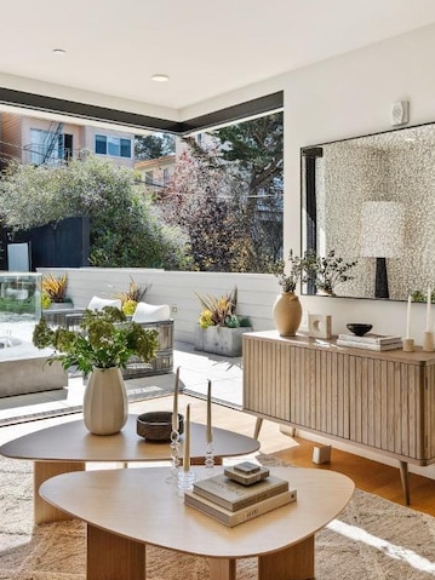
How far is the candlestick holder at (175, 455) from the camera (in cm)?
226.8
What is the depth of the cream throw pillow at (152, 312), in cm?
609.0
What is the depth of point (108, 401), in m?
2.748
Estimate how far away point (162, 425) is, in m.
2.648
